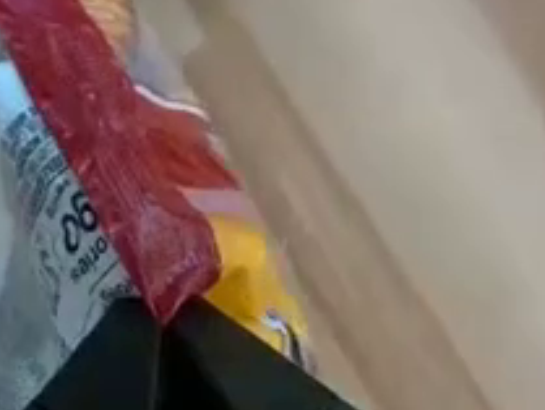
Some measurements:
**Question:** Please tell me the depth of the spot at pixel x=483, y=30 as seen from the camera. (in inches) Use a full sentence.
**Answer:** The z-distance from the camera to the spot at pixel x=483, y=30 is 9.9 inches.

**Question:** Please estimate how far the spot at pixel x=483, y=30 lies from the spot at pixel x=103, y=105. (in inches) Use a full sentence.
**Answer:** The 3D distance between the spot at pixel x=483, y=30 and the spot at pixel x=103, y=105 comes to 6.4 inches.

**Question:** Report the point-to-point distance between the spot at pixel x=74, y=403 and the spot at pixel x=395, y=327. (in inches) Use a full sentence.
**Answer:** From the spot at pixel x=74, y=403 to the spot at pixel x=395, y=327 it is 6.9 inches.

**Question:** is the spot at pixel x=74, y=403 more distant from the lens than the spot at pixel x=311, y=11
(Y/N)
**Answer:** N

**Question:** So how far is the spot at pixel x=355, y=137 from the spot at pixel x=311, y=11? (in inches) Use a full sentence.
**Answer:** The vector from the spot at pixel x=355, y=137 to the spot at pixel x=311, y=11 has a length of 1.5 inches.

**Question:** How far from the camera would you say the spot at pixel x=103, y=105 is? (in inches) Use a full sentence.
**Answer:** The z-distance from the camera to the spot at pixel x=103, y=105 is 4.5 inches.

